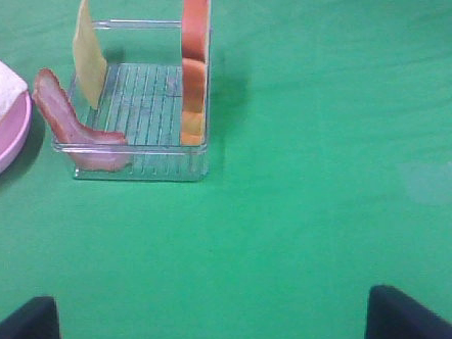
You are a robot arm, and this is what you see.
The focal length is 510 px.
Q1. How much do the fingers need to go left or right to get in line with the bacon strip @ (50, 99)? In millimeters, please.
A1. left by 124

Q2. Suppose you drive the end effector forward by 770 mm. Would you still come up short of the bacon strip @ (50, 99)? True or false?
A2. False.

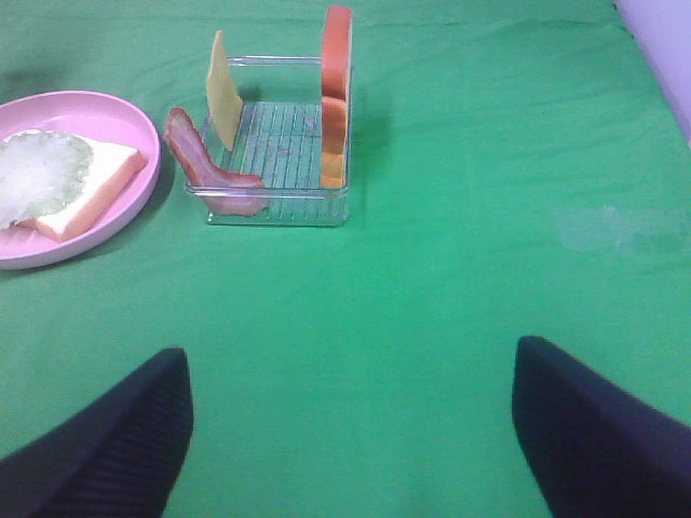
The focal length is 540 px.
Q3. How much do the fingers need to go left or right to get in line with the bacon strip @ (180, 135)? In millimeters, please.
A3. left by 123

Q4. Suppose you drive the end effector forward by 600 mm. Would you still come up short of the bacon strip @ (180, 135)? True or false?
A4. False.

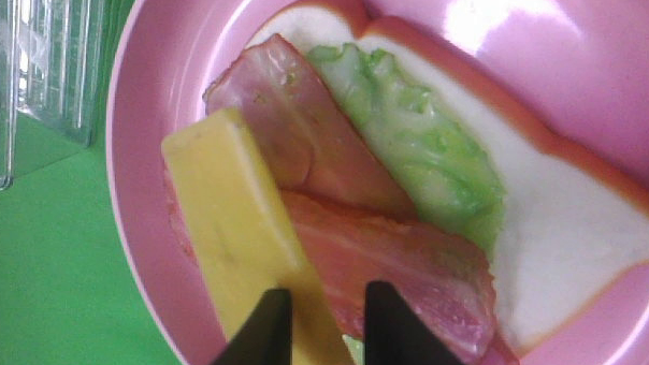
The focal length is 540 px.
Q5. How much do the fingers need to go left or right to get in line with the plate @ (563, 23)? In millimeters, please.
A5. right by 68

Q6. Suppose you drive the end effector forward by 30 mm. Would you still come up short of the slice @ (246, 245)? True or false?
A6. False.

